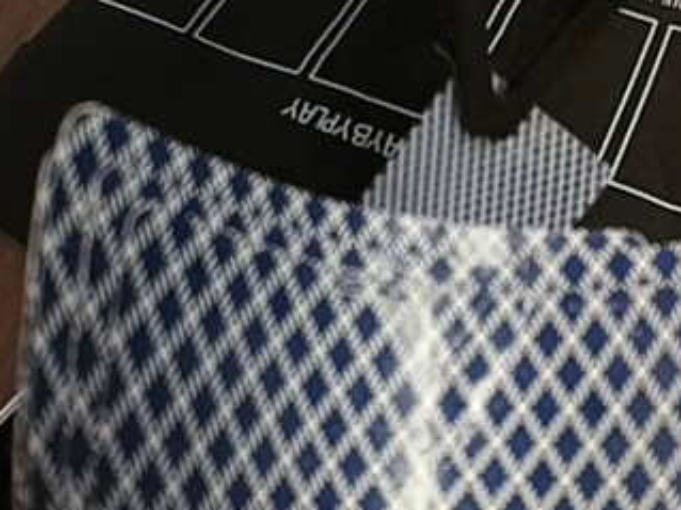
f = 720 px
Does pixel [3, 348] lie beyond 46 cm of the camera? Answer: No.
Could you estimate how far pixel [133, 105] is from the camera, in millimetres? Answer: 365 mm.
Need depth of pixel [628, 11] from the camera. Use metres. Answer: 0.317 m.
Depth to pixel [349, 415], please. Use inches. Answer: 2.1 in.
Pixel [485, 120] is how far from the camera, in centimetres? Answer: 21.3 cm.
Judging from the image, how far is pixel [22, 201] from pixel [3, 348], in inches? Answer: 3.1 in.
